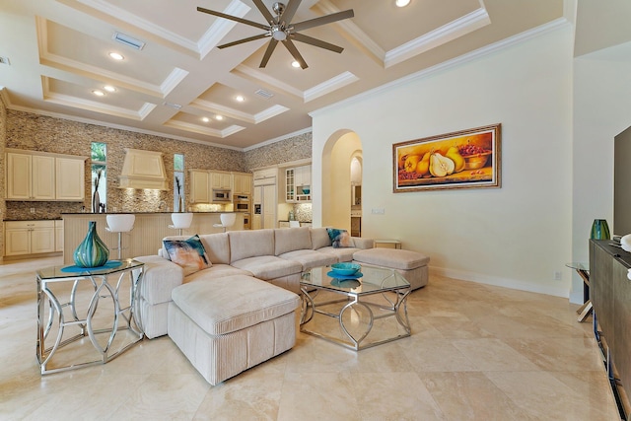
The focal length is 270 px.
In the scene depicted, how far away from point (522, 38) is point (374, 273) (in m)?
3.57

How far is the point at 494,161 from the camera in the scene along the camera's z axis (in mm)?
3697

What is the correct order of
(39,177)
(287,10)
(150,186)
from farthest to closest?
(150,186) > (39,177) > (287,10)

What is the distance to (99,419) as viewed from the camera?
1378 millimetres

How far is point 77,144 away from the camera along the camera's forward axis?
20.9ft

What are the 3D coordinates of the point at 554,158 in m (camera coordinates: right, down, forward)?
(2.92, -0.64, 3.30)

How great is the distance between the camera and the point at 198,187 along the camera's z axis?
8180 millimetres

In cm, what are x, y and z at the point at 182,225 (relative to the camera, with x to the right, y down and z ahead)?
(-243, 27, 494)

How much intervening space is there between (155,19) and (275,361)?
4.00 m

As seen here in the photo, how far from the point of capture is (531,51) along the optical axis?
3.42 meters

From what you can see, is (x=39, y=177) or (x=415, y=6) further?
(x=39, y=177)

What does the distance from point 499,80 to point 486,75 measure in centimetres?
19

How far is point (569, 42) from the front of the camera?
3.18m

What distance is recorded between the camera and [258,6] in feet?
8.04

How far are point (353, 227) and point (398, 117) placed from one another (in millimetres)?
3751

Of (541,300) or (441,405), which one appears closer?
(441,405)

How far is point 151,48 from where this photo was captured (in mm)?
3600

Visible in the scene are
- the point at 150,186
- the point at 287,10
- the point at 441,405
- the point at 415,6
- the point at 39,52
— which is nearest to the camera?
the point at 441,405

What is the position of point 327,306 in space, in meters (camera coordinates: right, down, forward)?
(0.14, 1.05, 2.96)

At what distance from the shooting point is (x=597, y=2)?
220 centimetres

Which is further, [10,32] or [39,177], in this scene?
[39,177]

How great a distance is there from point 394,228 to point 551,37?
3.23 meters

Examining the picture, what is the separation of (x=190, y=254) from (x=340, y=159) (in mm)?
4442
